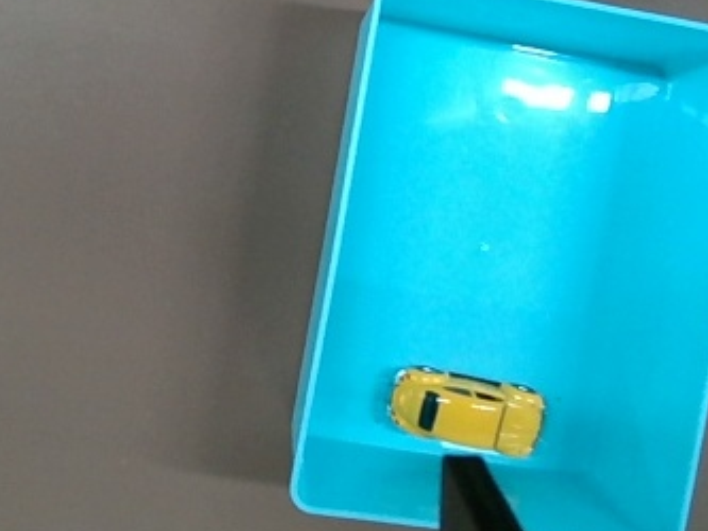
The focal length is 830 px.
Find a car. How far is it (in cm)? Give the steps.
Location: (468, 410)
Opposite edges: (392, 399), (540, 427)
Span in the image = √((540 − 392)² + (427 − 399)²) = 151 px
Actual span ≈ 10.4 cm
Distance = focal length × actual span / span in the image = 830 × 10.4 / 151 = 57.2 cm
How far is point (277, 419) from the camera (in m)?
0.57
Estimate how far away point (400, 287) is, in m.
0.57
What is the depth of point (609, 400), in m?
0.56
